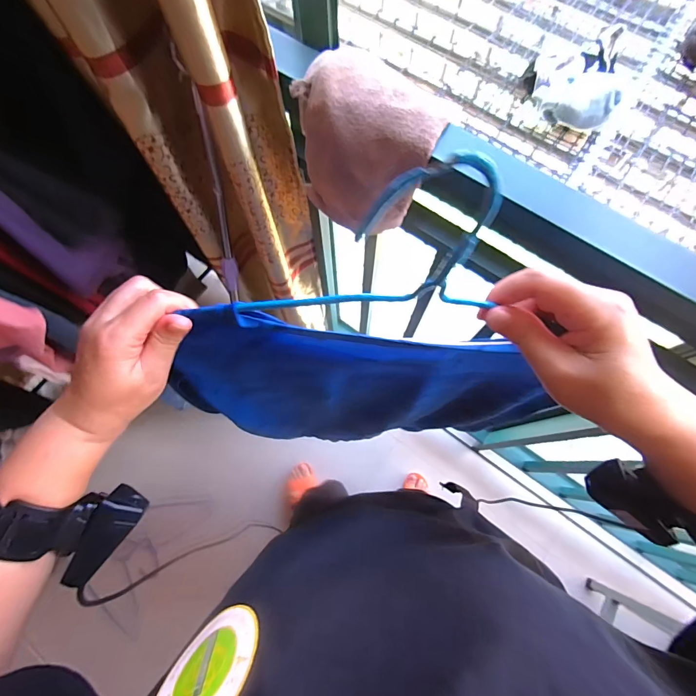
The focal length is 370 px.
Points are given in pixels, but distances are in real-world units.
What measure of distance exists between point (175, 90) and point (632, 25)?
2.296 feet

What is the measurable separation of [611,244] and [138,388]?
0.439 metres

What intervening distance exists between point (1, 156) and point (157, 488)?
114.3cm

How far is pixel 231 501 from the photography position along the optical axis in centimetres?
135.0

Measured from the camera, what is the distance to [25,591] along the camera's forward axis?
0.830 feet

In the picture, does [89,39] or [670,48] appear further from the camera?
[670,48]

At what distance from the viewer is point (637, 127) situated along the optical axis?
520 millimetres

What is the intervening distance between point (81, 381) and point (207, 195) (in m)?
0.494

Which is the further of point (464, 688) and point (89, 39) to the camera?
point (89, 39)

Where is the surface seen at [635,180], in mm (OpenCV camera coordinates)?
(388, -226, 499)

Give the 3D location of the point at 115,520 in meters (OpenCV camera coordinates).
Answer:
(-0.173, 0.128, 0.275)

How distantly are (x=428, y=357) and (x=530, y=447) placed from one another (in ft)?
3.248

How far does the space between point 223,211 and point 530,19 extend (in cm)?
58.7

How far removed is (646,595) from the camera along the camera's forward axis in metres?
1.073

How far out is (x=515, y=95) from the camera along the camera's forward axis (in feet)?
1.775

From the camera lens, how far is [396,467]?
1317mm

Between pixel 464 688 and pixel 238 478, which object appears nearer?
pixel 464 688

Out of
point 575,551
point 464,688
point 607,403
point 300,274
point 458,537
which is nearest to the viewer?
point 464,688

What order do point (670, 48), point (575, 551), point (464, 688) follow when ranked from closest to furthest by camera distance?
1. point (464, 688)
2. point (670, 48)
3. point (575, 551)

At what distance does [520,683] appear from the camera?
15.7 centimetres

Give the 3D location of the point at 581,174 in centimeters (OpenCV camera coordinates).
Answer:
(31.3, -23.3, 49.7)

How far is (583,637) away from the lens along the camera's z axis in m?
0.180

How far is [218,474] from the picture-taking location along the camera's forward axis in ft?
4.505
